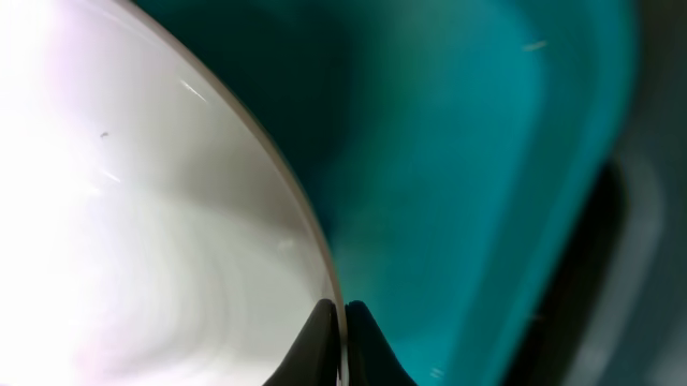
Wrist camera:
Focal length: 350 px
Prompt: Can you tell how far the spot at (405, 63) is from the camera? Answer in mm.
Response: 97

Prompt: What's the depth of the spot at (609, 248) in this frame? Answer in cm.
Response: 11

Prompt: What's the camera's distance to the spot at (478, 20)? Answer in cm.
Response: 9

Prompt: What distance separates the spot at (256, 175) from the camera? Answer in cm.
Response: 11

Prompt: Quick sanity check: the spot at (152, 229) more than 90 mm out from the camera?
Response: yes

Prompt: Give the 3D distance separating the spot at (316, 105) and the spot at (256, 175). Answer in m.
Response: 0.03

